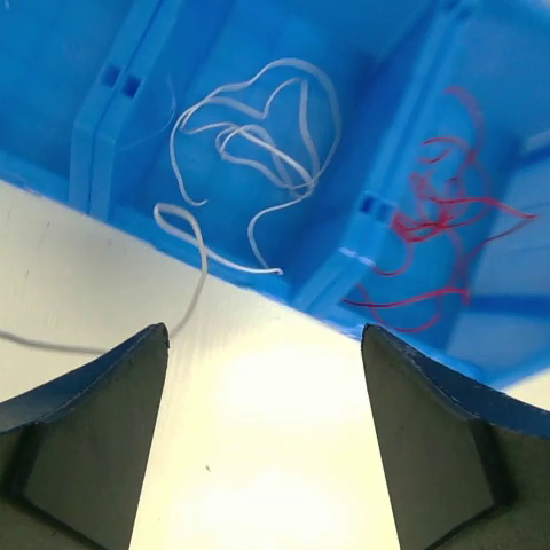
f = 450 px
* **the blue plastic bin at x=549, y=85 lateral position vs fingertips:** right by 208 millimeters
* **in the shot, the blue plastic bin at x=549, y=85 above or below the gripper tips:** above
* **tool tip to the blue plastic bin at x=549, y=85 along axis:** 239 millimeters
